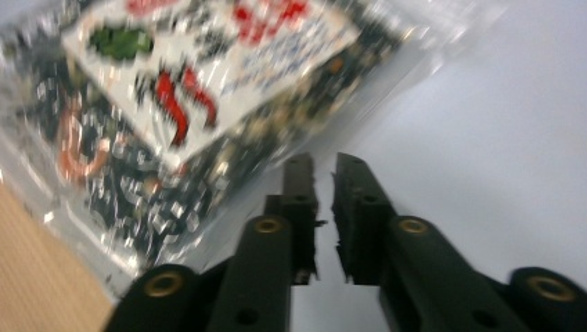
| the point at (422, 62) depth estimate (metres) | 0.177 |
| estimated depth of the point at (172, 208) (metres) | 0.119 |
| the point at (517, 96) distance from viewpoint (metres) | 0.164 |
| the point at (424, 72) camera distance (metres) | 0.175 |
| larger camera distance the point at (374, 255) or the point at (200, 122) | point at (200, 122) |
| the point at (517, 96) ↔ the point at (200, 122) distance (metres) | 0.169 |
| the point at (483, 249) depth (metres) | 0.133 |
